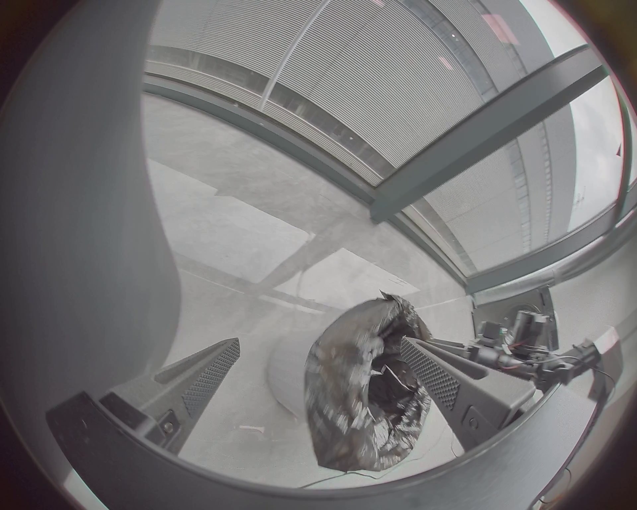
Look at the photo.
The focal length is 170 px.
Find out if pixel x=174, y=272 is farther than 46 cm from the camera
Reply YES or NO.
NO
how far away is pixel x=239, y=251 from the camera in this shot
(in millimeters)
about 383 mm
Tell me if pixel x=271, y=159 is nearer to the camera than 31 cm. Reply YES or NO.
NO
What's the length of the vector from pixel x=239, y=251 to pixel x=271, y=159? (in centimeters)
about 37.8 cm
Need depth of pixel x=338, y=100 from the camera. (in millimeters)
about 466 mm
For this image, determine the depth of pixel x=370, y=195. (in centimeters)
about 72.9 cm
